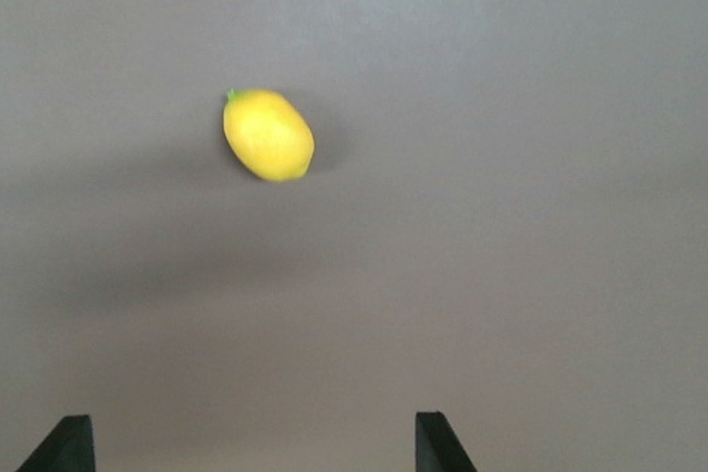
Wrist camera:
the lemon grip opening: 3 inches
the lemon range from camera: 18 inches
